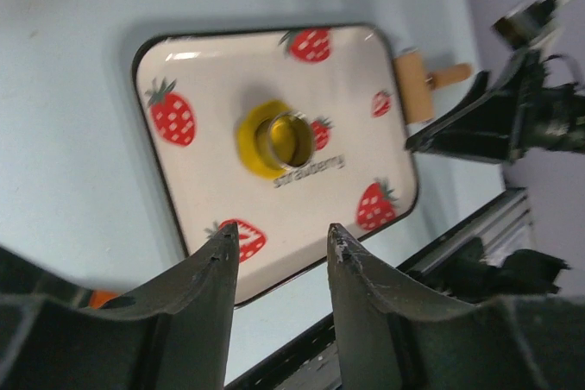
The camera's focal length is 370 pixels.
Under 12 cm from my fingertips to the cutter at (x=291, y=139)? No
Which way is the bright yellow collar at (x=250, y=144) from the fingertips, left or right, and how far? Left by 3.5 cm
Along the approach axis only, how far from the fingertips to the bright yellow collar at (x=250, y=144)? Approx. 19.9 cm
